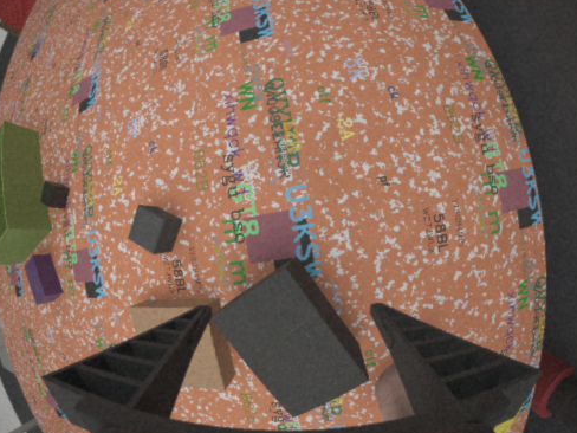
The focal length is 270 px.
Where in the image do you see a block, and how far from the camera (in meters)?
(54, 195), 0.278 meters

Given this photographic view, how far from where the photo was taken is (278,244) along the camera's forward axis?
0.260 metres

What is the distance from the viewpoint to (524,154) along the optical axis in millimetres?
225

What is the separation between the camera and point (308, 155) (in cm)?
25.9

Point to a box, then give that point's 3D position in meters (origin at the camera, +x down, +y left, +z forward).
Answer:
(293, 340), at (0.091, -0.004, 0.182)

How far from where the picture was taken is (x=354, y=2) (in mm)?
259

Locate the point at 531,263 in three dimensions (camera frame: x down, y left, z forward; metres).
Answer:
(0.056, -0.287, 0.220)

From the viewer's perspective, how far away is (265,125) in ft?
0.874

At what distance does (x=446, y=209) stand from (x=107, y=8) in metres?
0.658

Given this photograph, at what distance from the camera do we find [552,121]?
214mm

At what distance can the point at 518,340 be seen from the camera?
8.53 inches

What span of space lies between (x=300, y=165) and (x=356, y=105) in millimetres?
87

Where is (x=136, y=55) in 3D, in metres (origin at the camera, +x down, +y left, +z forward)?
(-0.237, 0.224, 0.298)

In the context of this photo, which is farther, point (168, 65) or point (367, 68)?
point (168, 65)

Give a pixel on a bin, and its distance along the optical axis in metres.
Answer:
(18, 195), 0.255 metres

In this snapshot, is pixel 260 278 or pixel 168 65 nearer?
pixel 260 278

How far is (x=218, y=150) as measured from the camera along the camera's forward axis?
0.272 m

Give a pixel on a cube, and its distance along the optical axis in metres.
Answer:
(154, 228), 0.238 metres

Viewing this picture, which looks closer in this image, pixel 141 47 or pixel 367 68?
pixel 367 68

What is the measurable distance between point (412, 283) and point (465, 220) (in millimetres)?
87

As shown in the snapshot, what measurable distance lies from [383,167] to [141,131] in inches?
11.30
